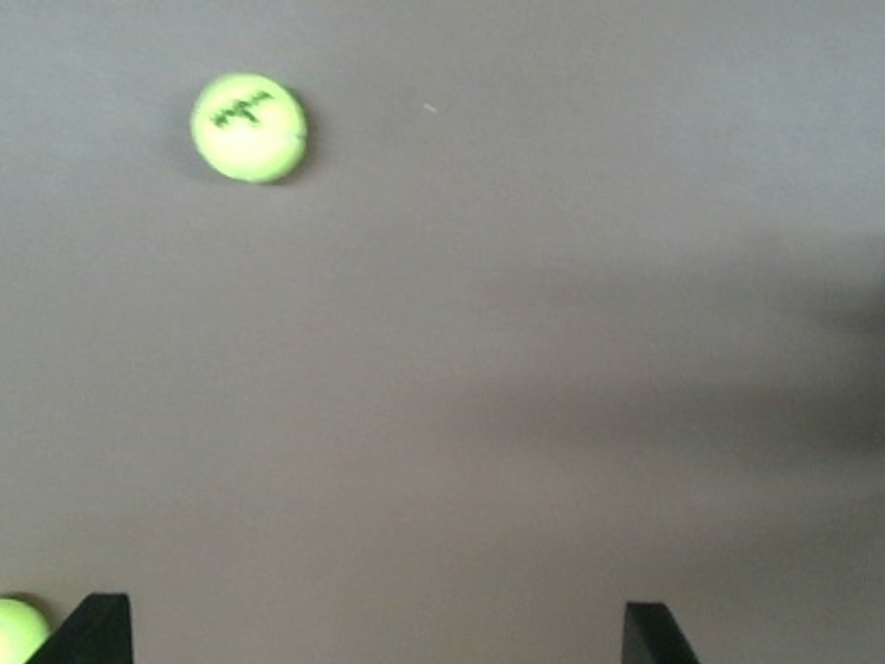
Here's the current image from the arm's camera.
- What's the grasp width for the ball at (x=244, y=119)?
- 7.2 cm
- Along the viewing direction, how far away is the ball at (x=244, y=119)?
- 51.5 cm
